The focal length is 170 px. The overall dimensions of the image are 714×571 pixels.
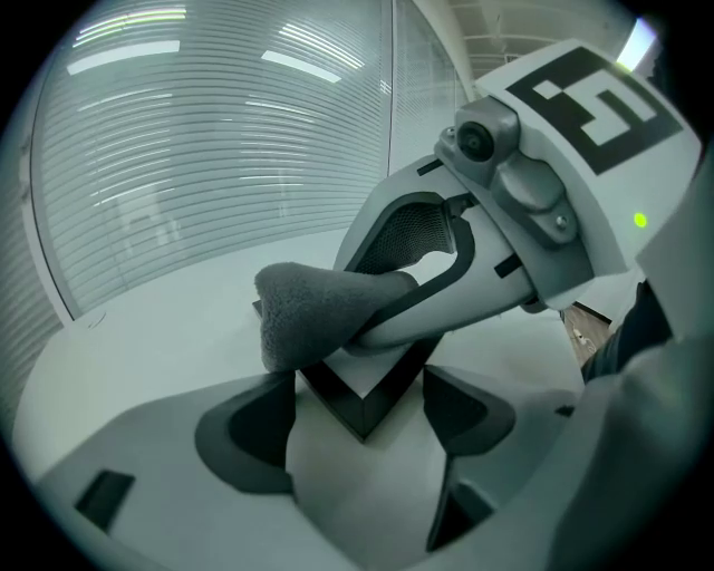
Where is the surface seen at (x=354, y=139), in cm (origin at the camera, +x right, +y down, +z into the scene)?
(0.0, -49.5, 46.9)

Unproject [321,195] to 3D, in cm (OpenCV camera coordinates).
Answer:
(-10.2, -28.2, 49.0)

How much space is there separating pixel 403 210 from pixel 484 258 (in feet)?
0.199

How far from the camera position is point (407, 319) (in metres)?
0.101

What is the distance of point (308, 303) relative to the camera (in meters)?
0.092

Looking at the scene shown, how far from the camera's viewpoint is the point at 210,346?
0.409ft

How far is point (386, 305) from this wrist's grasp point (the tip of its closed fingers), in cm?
4.2

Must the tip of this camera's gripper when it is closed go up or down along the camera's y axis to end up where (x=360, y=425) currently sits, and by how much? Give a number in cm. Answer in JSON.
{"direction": "down", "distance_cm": 2.3}

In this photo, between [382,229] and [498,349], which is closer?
[382,229]

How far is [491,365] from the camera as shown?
0.122 m

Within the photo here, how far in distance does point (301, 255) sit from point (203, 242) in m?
0.245

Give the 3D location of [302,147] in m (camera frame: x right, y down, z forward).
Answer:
(-0.140, -0.377, 0.376)

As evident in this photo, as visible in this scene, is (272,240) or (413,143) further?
(413,143)

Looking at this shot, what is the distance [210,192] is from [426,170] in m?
0.426

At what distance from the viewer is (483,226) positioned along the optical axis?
0.084 meters

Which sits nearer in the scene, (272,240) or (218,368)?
(218,368)

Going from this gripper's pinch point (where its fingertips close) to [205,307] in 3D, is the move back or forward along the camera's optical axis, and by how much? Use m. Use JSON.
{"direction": "forward", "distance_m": 0.061}

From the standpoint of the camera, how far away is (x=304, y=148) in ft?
1.244

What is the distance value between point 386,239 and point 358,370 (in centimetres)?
9.6

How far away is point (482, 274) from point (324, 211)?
0.525 m

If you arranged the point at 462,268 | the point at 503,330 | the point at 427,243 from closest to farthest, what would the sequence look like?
the point at 462,268 → the point at 427,243 → the point at 503,330

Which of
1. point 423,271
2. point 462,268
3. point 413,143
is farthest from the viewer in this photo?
point 413,143

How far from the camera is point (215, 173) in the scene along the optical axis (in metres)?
0.265

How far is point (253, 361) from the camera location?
0.392ft

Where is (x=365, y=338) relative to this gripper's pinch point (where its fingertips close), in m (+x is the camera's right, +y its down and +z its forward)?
(0.000, -0.017, 0.001)

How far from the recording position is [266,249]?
35.6 centimetres

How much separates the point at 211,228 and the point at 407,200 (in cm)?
42.6
